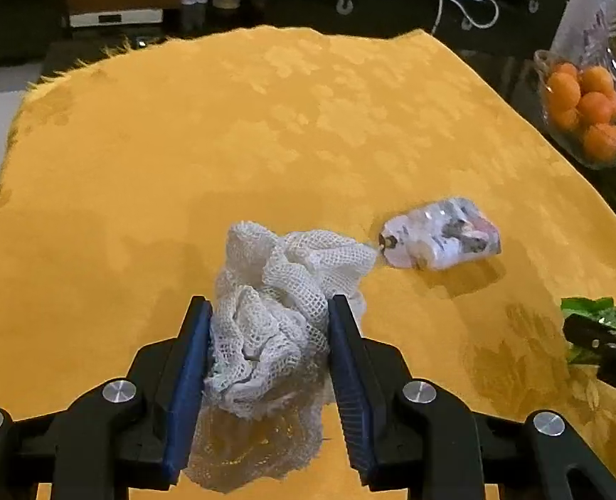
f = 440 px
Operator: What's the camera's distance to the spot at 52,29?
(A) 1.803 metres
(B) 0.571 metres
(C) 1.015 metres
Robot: C
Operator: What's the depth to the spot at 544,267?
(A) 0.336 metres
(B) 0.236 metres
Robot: A
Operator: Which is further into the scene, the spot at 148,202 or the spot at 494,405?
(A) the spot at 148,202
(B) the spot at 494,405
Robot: A
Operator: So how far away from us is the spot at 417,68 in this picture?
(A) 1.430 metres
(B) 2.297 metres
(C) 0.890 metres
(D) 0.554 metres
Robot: D
